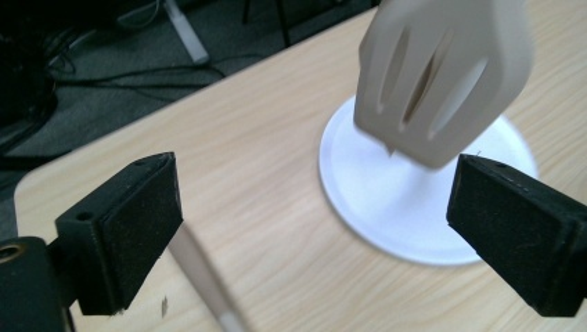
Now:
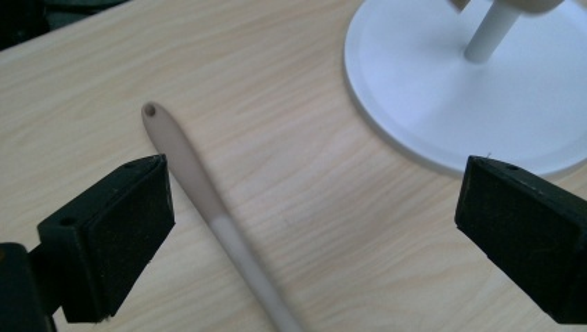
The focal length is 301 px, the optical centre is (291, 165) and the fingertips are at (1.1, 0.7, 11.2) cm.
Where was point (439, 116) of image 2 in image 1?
[396, 213]
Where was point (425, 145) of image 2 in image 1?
[385, 239]
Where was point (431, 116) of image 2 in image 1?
[389, 213]
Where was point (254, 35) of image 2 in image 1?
[245, 145]
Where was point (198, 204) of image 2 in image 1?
[207, 300]
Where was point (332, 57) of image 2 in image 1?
[310, 163]
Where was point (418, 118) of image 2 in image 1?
[379, 215]
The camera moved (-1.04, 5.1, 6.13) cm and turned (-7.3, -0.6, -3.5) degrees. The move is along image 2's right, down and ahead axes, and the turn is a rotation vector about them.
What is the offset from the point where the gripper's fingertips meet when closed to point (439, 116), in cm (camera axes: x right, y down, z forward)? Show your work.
Match in image 1: (396, 213)
Lens distortion: small
With the camera's turn undone = (396, 213) rotated by (7.3, 0.6, 3.5) degrees = (396, 181)
Shift in y = 181 - 116 = 65 px
Pixels from centre = 181 - 165 = 16 px
Depth = (focal length * move down - pixels from centre * move ahead) / shift = (301 * 5.1 - 16 * 6.13) / 65 = (1535.1 - 98.08) / 65 = 1437.02 / 65 = 22.1 cm
Right of the camera = (x - centre x) * depth / focal length = (439 - 291) * 22.1 / 301 = 10.9 cm
Down from the camera = (y - centre y) * depth / focal length = (116 - 165) * 22.1 / 301 = -3.6 cm
Offset = (right, down, depth) - fingertips = (10.9, -3.6, 22.1) - (1.1, 0.7, 11.2) = (9.8, -4.3, 10.9) cm
If I closed now, would that point be between the fingertips? no
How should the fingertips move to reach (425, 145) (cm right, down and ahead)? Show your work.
Match in image 1: (385, 239)
Lens distortion: small
With the camera's turn undone = (385, 239) rotated by (7.3, 0.6, 3.5) degrees = (383, 205)
Shift in y = 205 - 145 = 60 px
Pixels from centre = 205 - 165 = 40 px
Depth = (focal length * move down - pixels from centre * move ahead) / shift = (301 * 5.1 - 40 * 6.13) / 60 = (1535.1 - 245.2) / 60 = 1289.9 / 60 = 21.5 cm
Right of the camera = (x - centre x) * depth / focal length = (425 - 291) * 21.5 / 301 = 9.6 cm
Down from the camera = (y - centre y) * depth / focal length = (145 - 165) * 21.5 / 301 = -1.4 cm
Offset = (right, down, depth) - fingertips = (9.6, -1.4, 21.5) - (1.1, 0.7, 11.2) = (8.5, -2.1, 10.3) cm
If I closed now, would that point be between the fingertips? no
